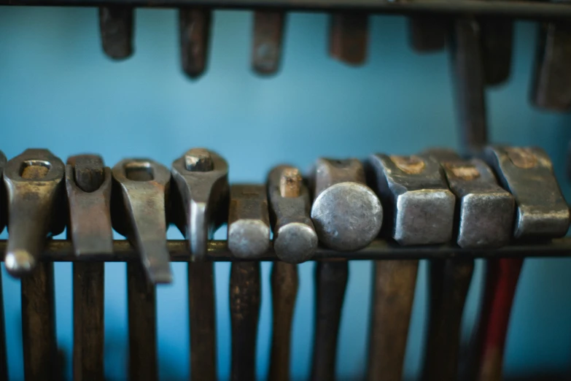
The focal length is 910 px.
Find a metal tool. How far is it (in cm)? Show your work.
Pixel: (197, 229)
Endpoints: (197, 148), (204, 380)
Apparent size = √((204 - 197)² + (380 - 148)²) = 232 px
Actual size ≈ 16.7 cm
Distance from the camera = focal length × actual size / apparent size = 910 × 16.7 / 232 = 65.5 cm
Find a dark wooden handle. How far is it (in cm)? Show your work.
Pixel: (327, 316)
Endpoints: (320, 380), (333, 262)
Apparent size = √((333 - 320)² + (380 - 262)²) = 119 px
Actual size ≈ 9.2 cm
Distance from the camera = focal length × actual size / apparent size = 910 × 9.2 / 119 = 70.4 cm
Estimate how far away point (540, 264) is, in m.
1.00
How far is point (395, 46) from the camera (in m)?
0.91
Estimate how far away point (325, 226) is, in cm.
64.2
